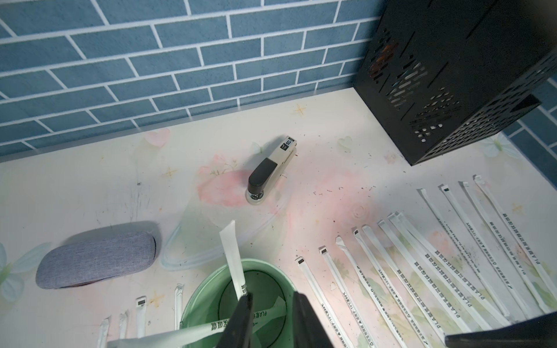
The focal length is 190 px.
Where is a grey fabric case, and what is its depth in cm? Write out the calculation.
Pixel: (84, 262)
Endpoints: (91, 241), (99, 280)
Span in the image = sqrt((99 - 91)**2 + (280 - 241)**2) = 40 px
Physical span ~ 5.7 cm
Depth = focal length * physical span / span in the image = 190 * 5.7 / 40 = 27.1 cm
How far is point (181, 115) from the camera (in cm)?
46.9
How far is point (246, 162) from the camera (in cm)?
41.2
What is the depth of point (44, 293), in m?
0.30
